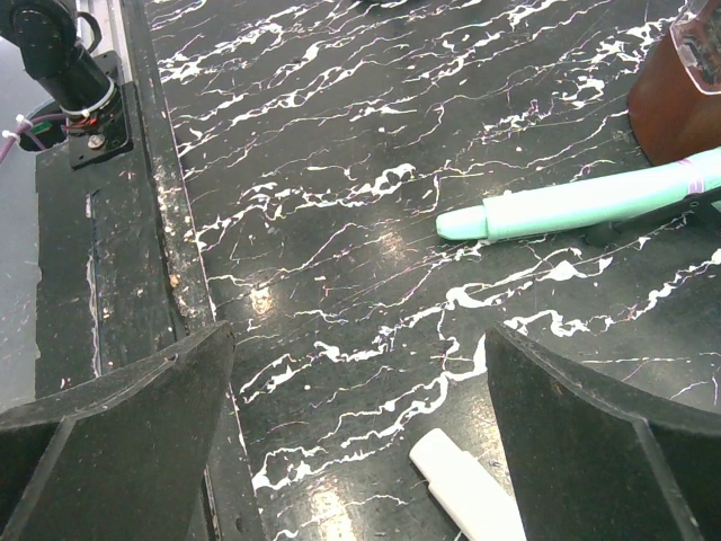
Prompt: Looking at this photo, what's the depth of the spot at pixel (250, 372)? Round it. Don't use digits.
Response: Thirty-two centimetres

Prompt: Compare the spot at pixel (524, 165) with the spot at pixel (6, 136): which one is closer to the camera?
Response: The spot at pixel (524, 165)

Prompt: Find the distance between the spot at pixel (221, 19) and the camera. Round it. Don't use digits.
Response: Fifty-seven centimetres

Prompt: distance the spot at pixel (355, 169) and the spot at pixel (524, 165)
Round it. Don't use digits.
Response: Fifteen centimetres

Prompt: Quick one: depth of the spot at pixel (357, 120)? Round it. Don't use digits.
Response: Forty-three centimetres

